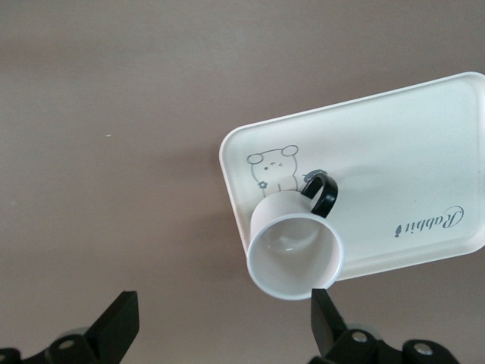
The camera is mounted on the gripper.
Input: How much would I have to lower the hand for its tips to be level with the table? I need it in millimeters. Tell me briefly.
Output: The drop is 196mm.
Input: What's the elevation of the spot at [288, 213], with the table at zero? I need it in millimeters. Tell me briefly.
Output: Its height is 81mm.
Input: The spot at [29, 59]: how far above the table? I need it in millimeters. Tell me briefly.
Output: It's 0mm up.
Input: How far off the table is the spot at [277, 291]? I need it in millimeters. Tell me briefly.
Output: Its height is 80mm.
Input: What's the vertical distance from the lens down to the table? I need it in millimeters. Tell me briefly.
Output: The camera is at 336mm.
